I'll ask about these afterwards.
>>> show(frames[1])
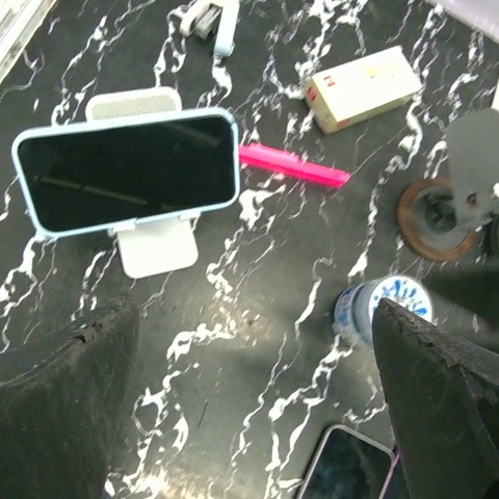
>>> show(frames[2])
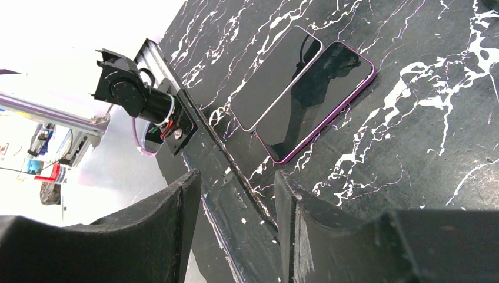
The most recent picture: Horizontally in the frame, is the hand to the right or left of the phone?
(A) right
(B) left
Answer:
B
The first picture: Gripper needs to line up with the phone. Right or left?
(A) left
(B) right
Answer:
A
